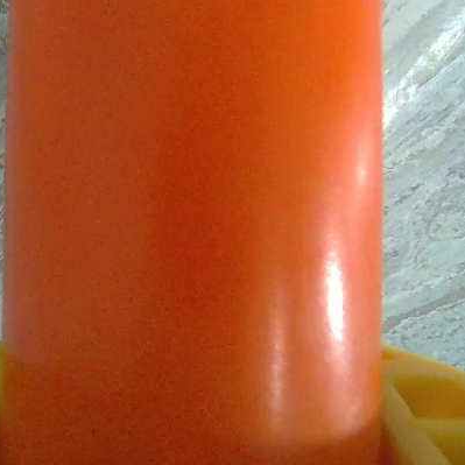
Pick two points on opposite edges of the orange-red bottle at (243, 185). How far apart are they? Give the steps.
Physical size: about 5.6 cm
Edges: (6, 185), (381, 185)
Apparent size = 381 - 6 = 375 px
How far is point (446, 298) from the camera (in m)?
0.15
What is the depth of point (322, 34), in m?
0.06
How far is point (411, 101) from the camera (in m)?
0.12
